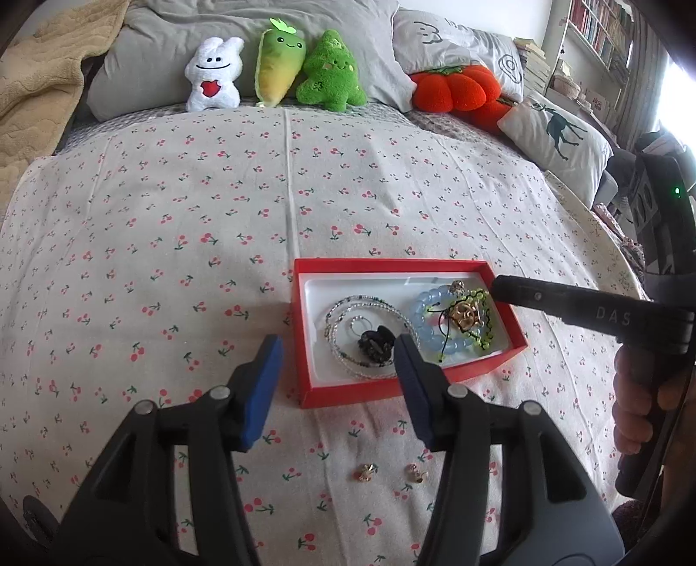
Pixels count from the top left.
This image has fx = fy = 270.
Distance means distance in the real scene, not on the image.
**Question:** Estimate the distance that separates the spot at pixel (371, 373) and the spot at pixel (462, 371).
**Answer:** 0.068 m

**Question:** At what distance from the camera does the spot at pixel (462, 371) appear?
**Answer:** 0.164 m

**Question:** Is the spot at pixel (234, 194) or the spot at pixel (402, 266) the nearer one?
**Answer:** the spot at pixel (402, 266)

